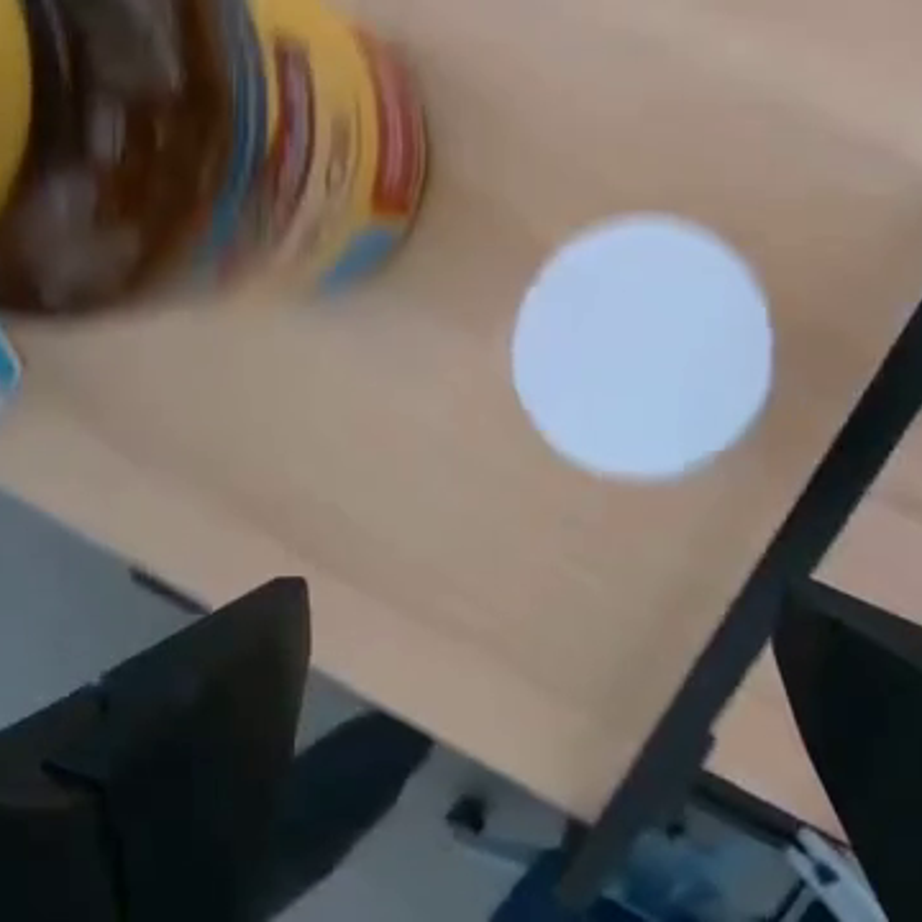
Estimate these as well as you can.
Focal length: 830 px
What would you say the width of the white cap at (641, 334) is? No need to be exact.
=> 0.04m
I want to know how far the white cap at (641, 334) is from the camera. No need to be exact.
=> 0.14m
